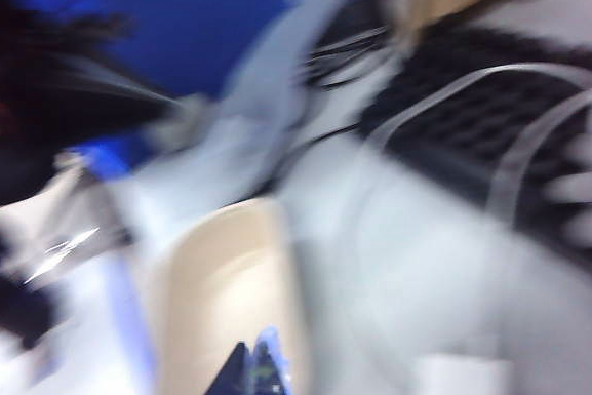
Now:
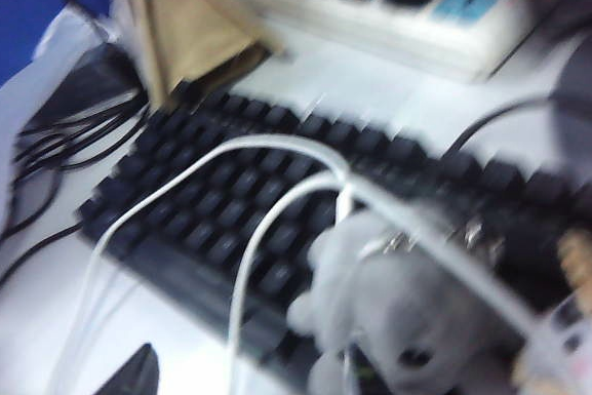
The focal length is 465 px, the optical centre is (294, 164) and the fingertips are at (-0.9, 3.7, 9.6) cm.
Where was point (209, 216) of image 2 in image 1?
[472, 123]
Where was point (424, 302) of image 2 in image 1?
out of view
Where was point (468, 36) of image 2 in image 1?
out of view
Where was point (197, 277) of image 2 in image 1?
[460, 167]
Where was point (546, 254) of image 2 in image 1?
out of view
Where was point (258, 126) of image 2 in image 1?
[516, 54]
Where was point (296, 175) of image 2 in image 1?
[560, 93]
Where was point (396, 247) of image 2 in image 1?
out of view
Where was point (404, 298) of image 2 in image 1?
out of view
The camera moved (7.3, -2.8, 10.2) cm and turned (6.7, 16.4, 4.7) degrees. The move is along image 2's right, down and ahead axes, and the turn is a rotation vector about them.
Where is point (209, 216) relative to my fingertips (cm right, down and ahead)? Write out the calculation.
Same point in image 1: (472, 123)
Lens distortion: small
Corrected for the turn = (472, 123) rotated by (-6.7, -16.4, -4.7) degrees = (329, 170)
Disparity in x = 329 - 209 = 120 px
Pixels from centre = 329 - 294 = 35 px
Depth = (focal length · move right - pixels from centre · move ahead) / disparity = (465 · 7.3 - 35 · 10.2) / 120 = (3394.5 - 357) / 120 = 3037.5 / 120 = 25.3 cm
Right of the camera = (x - centre x) · depth / focal length = (209 - 294) · 25.3 / 465 = -4.6 cm
Down from the camera = (y - centre y) · depth / focal length = (216 - 164) · 25.3 / 465 = 2.8 cm
From the fingertips = (right, down, depth) - fingertips = (-4.6, 2.8, 25.3) - (-0.9, 3.7, 9.6) = (-3.7, -0.9, 15.7) cm
Between the fingers? no
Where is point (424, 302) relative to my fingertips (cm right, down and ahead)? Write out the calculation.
Same point in image 1: out of view, so can't triangulate
Estimated depth ≈ 13.8 cm
Right of the camera = (x - centre x) · depth / focal length = (424 - 294) · 13.8 / 465 = 3.9 cm
Down from the camera = (y - centre y) · depth / focal length = (302 - 164) · 13.8 / 465 = 4.1 cm
From the fingertips = (right, down, depth) - fingertips = (3.9, 4.1, 13.8) - (-0.9, 3.7, 9.6) = (4.8, 0.4, 4.2) cm
Between the fingers? no
